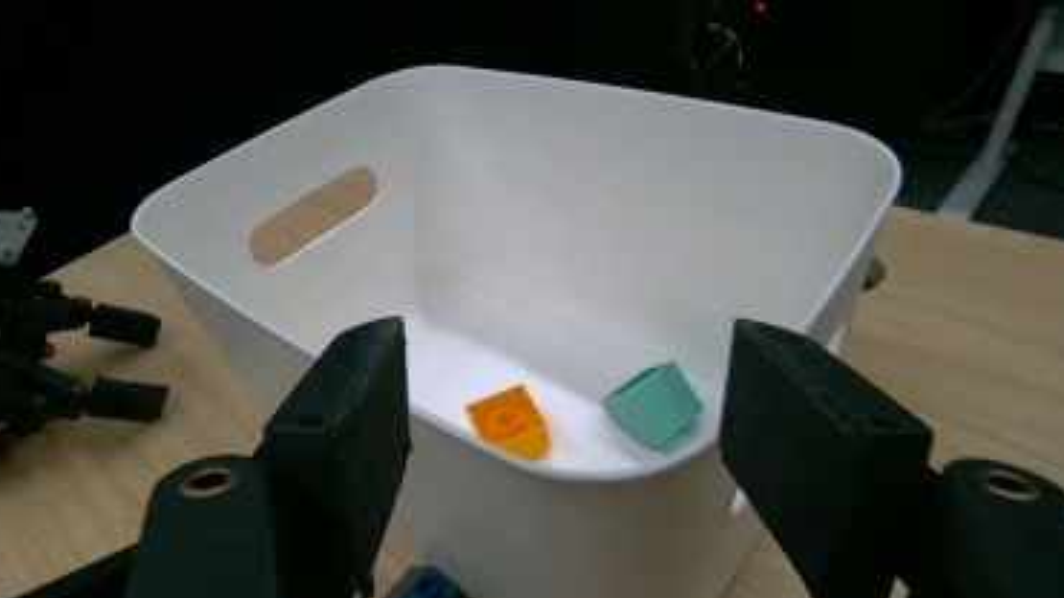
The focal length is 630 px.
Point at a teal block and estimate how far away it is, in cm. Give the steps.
Position in the image: (654, 403)
Opposite edges: (625, 431), (692, 386)
Size in the image = sqrt((692 - 625)**2 + (431 - 386)**2) = 81 px
Physical size ~ 3.9 cm
Distance from the camera = focal length * physical size / size in the image = 630 * 3.9 / 81 = 30.3 cm
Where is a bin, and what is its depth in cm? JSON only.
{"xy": [513, 87], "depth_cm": 30.9}
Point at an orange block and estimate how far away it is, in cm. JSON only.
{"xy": [510, 421], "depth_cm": 30.9}
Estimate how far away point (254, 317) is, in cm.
18.8
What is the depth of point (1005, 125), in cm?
149.9
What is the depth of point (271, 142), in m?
0.300
